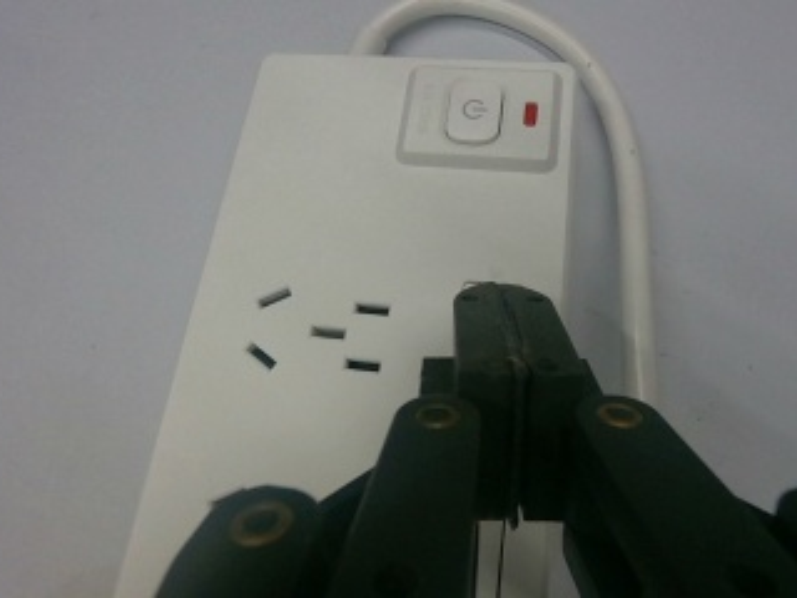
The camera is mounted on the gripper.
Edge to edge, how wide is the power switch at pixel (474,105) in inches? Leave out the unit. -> 0.5
